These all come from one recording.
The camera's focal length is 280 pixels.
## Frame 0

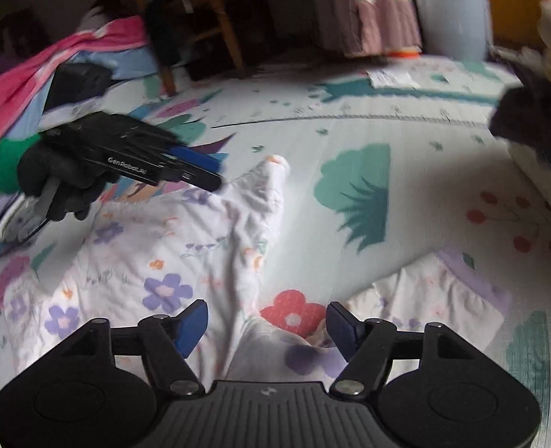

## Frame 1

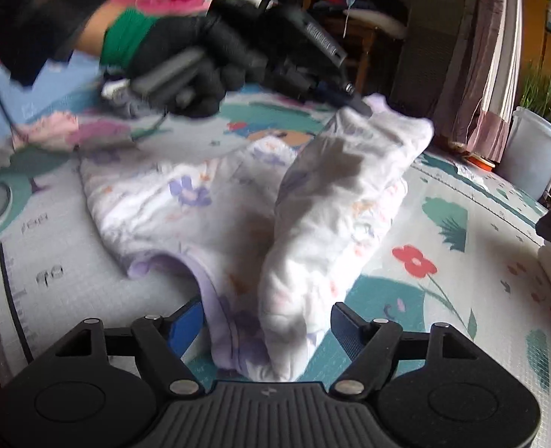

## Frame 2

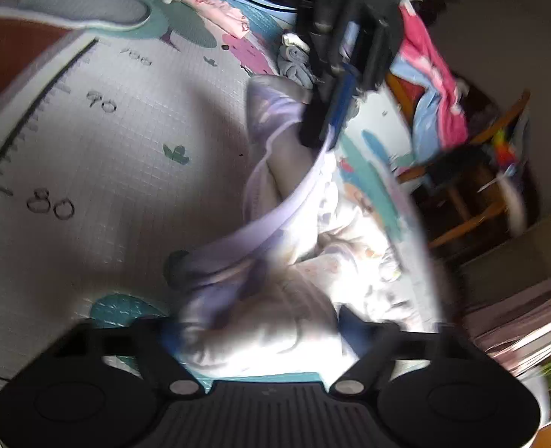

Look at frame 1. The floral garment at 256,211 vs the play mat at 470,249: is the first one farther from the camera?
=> no
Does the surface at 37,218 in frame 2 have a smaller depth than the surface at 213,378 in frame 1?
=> yes
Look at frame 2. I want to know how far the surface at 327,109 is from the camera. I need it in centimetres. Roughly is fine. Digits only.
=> 13
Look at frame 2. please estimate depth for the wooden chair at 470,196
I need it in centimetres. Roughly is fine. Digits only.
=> 102
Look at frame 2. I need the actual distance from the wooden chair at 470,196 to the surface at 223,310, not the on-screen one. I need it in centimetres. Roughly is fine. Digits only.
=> 128
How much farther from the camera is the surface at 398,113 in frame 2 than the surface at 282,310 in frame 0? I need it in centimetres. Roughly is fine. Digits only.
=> 74
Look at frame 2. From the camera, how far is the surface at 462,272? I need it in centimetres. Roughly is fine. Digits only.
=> 124
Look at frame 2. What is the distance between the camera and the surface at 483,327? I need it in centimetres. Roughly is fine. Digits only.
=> 75
